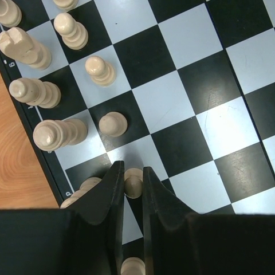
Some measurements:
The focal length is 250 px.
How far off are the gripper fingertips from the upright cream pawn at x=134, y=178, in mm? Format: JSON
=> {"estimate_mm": 8}
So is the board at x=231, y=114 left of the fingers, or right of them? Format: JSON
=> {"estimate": "right"}
